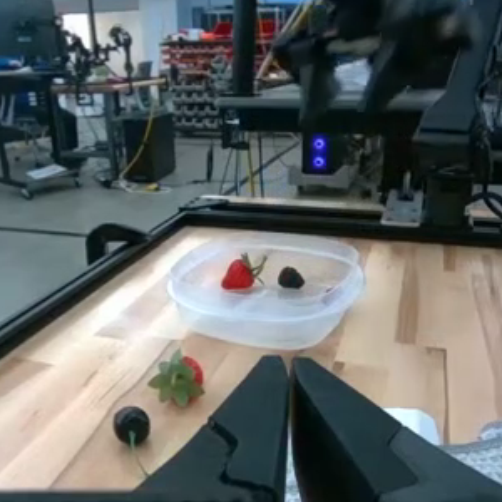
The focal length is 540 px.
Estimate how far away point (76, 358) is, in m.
0.46
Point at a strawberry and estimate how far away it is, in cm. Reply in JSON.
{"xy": [178, 380], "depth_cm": 39.6}
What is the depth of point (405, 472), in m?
0.06
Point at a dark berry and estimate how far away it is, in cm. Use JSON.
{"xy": [129, 419], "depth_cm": 35.8}
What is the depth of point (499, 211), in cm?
70.7
